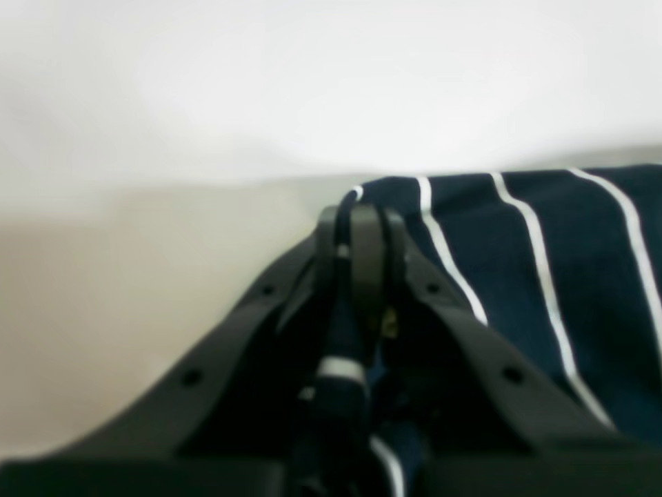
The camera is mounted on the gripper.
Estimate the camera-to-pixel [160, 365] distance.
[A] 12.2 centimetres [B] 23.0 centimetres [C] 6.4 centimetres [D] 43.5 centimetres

A

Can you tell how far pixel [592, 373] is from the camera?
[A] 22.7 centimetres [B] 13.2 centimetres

B

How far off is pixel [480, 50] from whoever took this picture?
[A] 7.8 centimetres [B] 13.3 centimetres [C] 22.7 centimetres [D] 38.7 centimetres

B

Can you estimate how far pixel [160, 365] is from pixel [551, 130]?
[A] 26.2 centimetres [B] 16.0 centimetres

B

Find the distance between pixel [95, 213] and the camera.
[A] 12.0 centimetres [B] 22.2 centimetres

A

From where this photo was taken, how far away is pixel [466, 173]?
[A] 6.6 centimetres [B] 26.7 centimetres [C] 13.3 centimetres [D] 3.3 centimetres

C

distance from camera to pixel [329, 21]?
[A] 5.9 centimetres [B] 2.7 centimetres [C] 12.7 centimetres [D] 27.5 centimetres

C

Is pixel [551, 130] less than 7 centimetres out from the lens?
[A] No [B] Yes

A

